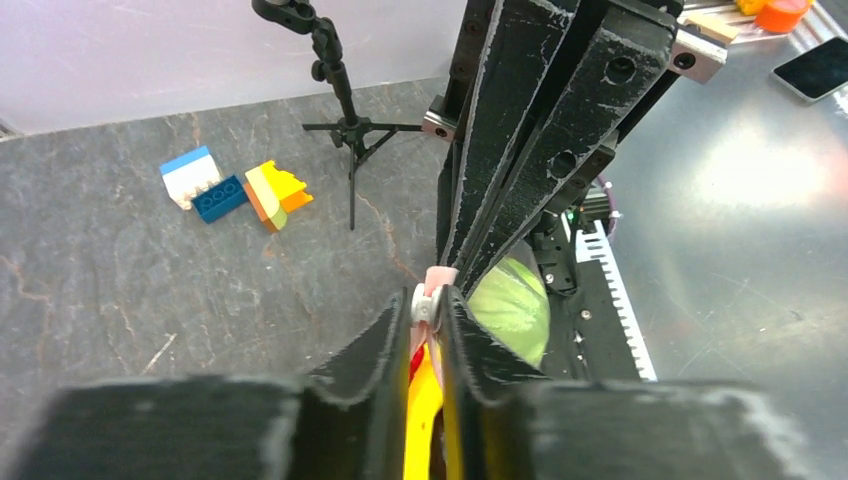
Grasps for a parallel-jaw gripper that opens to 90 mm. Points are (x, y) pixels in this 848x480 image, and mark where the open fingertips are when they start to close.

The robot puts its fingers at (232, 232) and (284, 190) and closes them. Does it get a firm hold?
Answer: No

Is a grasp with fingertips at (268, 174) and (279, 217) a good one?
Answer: No

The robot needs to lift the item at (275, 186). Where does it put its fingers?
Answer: [[249, 212], [304, 180]]

